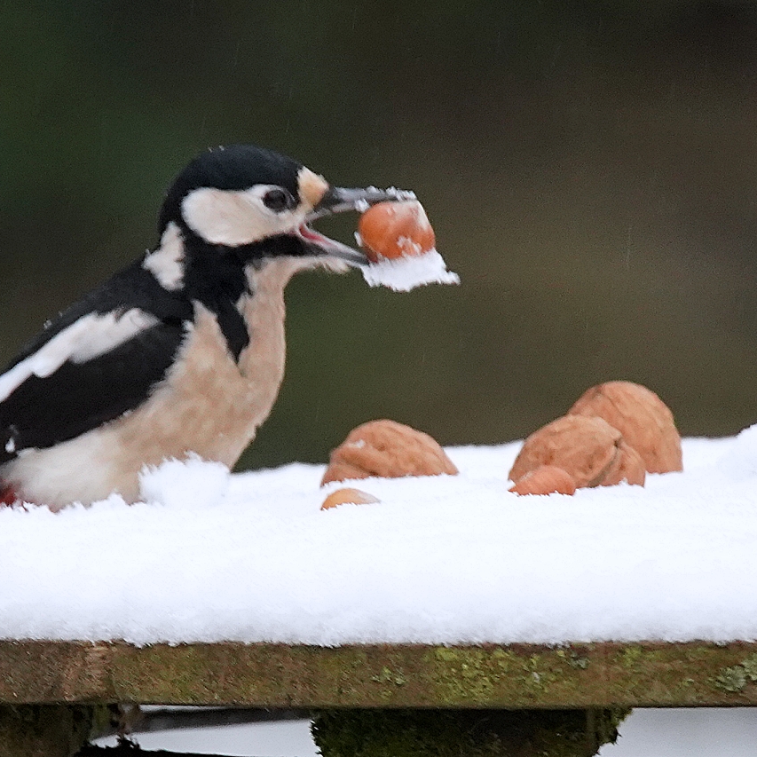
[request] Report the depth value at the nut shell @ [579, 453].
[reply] approximately 27.6 inches
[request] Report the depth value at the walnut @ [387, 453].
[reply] approximately 29.7 inches
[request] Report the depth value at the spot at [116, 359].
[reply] approximately 29.6 inches
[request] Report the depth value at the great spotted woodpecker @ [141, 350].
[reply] approximately 29.6 inches
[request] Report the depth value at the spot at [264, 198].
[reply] approximately 30.5 inches
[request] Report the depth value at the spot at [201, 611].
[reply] approximately 21.9 inches
